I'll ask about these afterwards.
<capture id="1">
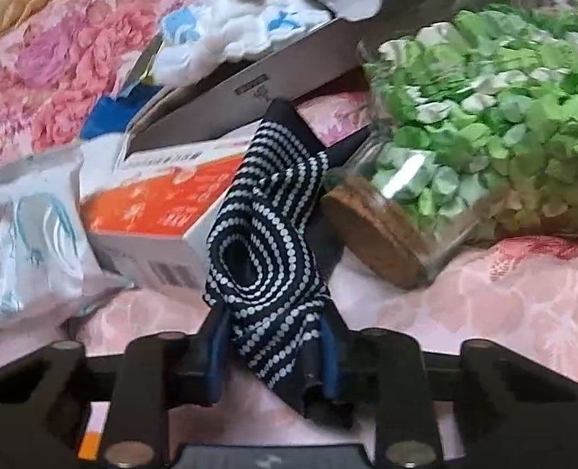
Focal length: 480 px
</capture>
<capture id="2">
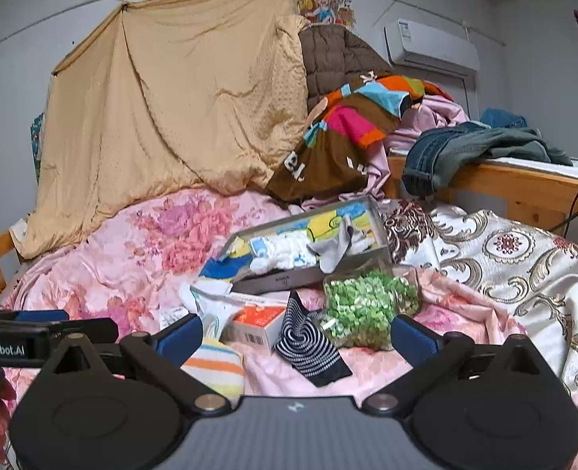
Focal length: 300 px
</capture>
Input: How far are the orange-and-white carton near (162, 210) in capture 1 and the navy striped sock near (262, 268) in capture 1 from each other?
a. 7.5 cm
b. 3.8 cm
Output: a. 7.5 cm
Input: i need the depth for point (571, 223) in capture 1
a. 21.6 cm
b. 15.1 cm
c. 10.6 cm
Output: b. 15.1 cm
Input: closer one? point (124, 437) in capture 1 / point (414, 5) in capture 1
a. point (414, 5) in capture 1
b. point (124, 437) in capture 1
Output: b. point (124, 437) in capture 1
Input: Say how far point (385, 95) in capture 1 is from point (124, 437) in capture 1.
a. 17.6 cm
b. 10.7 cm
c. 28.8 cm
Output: a. 17.6 cm
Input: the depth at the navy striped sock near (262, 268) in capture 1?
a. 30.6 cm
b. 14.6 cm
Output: b. 14.6 cm
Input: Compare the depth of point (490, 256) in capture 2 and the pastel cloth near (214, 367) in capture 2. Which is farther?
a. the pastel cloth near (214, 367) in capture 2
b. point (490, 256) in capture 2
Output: b. point (490, 256) in capture 2
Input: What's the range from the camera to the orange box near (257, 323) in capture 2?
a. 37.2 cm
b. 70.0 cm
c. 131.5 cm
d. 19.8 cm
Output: a. 37.2 cm
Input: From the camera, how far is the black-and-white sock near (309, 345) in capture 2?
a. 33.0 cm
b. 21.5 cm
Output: a. 33.0 cm
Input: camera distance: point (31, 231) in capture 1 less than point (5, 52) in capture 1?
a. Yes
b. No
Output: a. Yes
